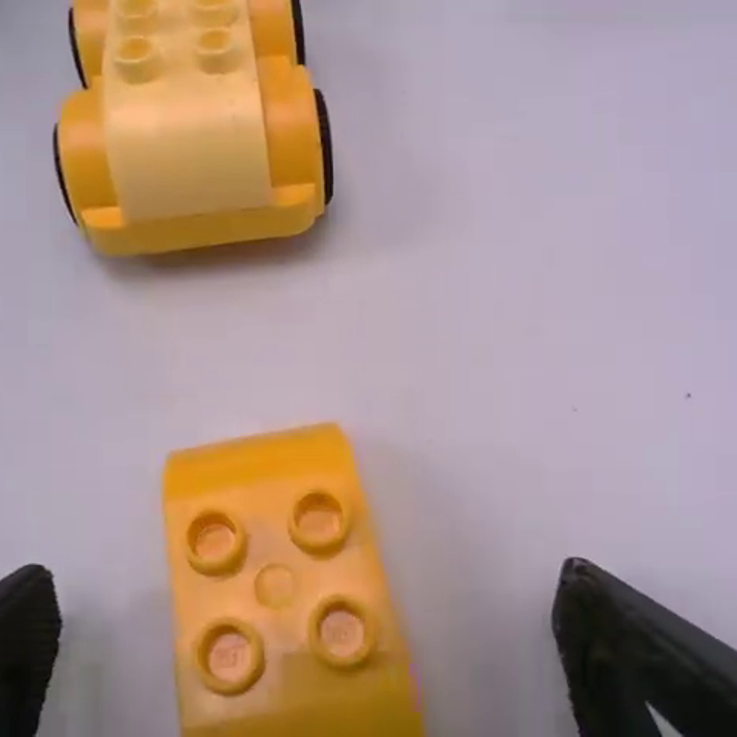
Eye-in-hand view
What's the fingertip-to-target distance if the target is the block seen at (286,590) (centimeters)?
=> 1.1 cm, roughly.
